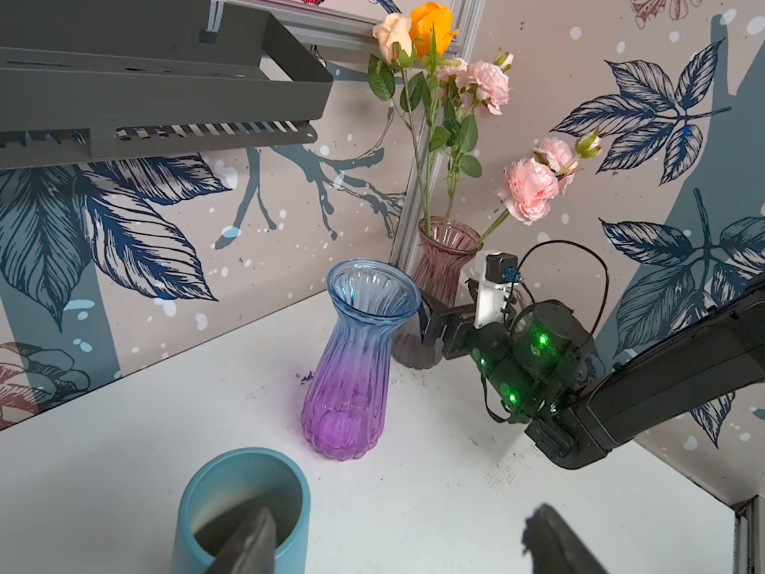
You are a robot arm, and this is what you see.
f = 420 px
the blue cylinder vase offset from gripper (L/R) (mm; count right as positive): -95
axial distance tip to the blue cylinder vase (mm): 127
